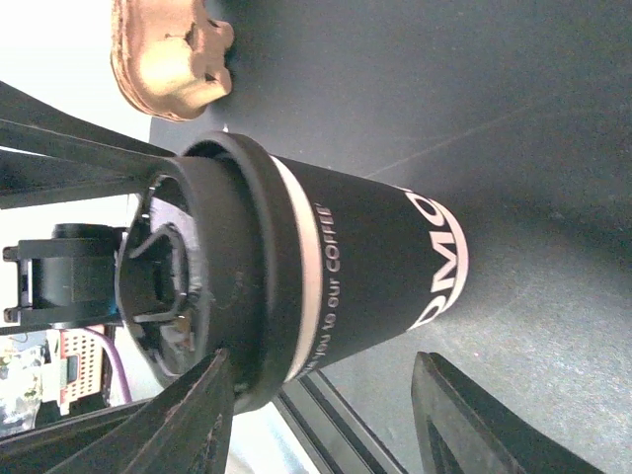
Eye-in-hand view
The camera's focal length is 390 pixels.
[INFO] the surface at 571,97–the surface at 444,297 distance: 0.087 m
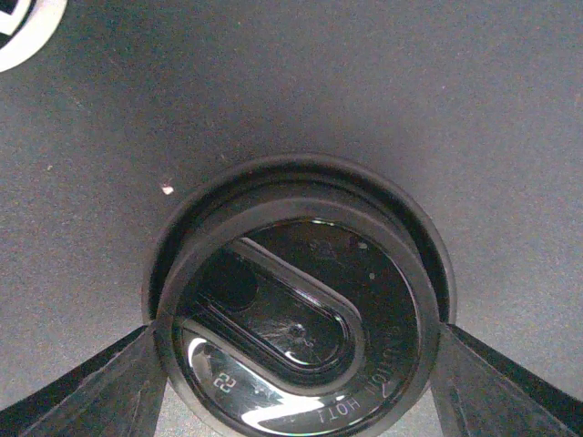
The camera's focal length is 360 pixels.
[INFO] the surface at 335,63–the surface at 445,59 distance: 0.030 m
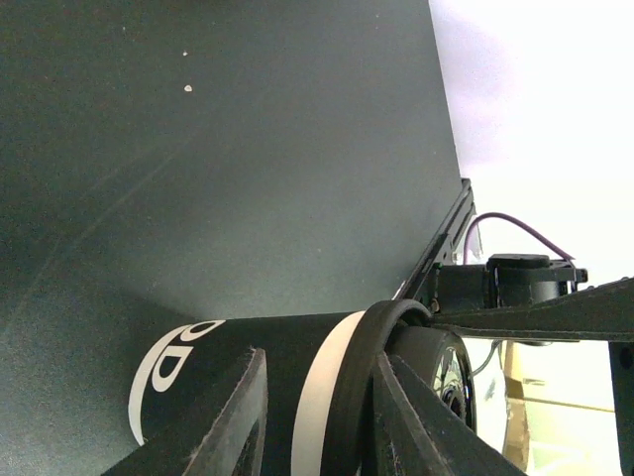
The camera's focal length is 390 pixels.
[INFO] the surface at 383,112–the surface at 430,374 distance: 0.342 m
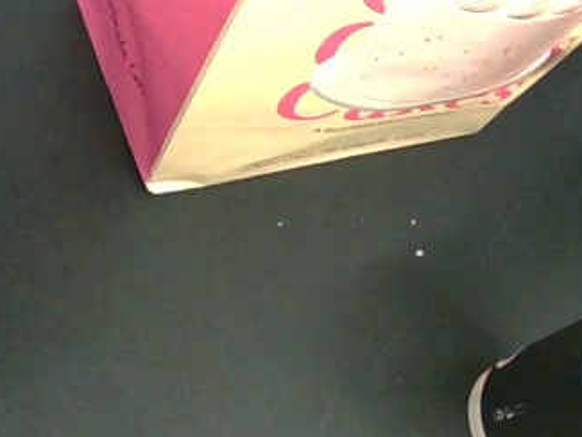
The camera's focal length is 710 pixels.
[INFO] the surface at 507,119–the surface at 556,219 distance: 0.070 m
